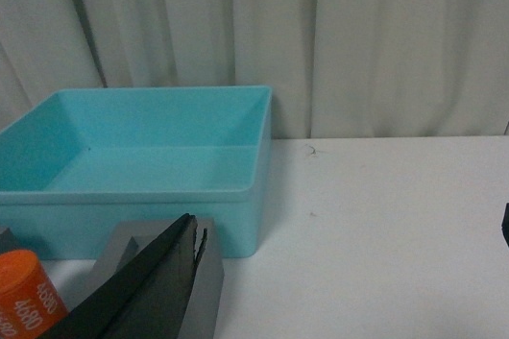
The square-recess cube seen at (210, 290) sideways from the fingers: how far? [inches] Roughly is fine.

I'd say 4 inches left.

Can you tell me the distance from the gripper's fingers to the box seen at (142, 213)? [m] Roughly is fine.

Something like 0.32 metres.

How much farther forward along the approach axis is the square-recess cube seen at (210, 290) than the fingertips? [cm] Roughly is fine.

Looks like 14 centimetres.

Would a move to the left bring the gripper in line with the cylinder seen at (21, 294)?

yes

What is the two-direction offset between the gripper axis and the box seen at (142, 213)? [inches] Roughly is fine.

It's 7 inches left and 7 inches down.

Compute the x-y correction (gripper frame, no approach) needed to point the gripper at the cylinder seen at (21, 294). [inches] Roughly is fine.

It's 9 inches left and 8 inches down.

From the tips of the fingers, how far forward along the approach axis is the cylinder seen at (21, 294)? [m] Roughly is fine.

About 0.12 metres.

